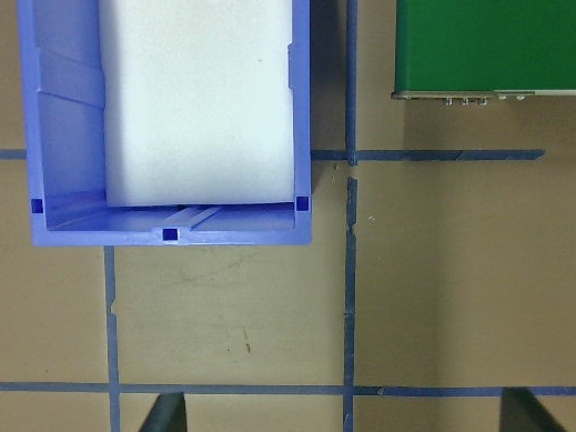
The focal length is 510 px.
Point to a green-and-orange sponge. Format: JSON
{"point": null}

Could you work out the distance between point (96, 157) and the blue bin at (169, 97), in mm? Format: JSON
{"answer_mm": 80}

